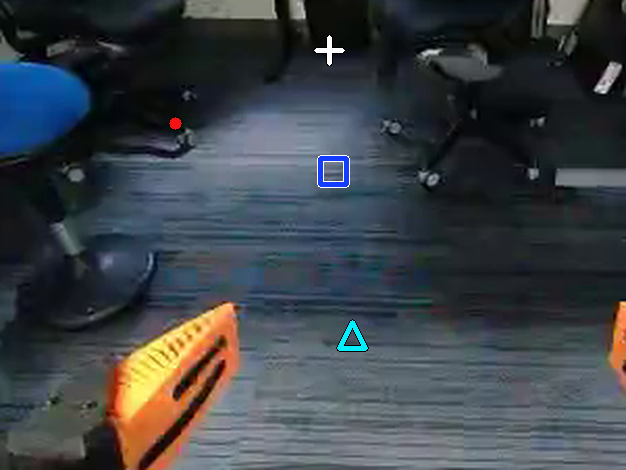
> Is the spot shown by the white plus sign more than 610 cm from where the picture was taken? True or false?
False
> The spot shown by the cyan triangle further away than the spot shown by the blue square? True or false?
False
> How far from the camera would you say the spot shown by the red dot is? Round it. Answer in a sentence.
I'd estimate 209 cm.
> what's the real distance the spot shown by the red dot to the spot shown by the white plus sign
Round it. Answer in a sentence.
That's roughly 93 cm.
